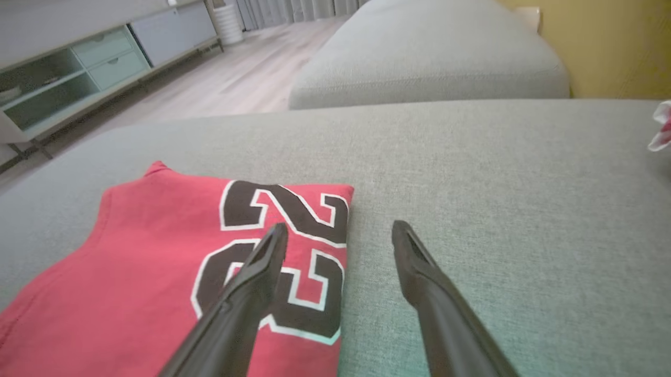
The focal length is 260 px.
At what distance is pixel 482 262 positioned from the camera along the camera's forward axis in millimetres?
144

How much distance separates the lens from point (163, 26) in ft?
6.644

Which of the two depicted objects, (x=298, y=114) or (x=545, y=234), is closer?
(x=545, y=234)

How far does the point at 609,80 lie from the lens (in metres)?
0.379

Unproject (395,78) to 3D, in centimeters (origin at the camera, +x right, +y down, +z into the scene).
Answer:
(11.3, -24.8, 48.8)

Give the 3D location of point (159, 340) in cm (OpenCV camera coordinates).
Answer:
(-8.1, 6.0, 11.5)

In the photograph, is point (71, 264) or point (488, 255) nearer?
point (488, 255)

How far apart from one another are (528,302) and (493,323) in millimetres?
22

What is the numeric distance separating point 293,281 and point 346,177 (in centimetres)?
11.6

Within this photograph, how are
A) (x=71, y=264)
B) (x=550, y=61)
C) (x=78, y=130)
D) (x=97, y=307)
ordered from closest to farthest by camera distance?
(x=97, y=307)
(x=71, y=264)
(x=550, y=61)
(x=78, y=130)

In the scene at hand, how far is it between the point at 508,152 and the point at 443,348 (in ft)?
0.663

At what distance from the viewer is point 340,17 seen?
3.021 meters

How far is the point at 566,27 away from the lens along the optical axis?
0.488m

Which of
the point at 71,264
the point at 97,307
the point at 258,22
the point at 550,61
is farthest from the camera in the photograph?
the point at 258,22

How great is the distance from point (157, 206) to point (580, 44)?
27.01 inches

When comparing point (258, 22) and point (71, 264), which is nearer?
point (71, 264)

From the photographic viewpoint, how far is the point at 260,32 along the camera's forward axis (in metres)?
3.242

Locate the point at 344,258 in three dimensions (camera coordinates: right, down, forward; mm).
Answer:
(5, 27, 142)

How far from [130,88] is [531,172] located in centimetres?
288.5

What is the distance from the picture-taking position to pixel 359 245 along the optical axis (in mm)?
165

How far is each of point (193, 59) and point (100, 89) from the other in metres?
1.364

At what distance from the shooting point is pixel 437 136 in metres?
0.241

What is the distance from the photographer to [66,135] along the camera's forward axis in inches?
66.75
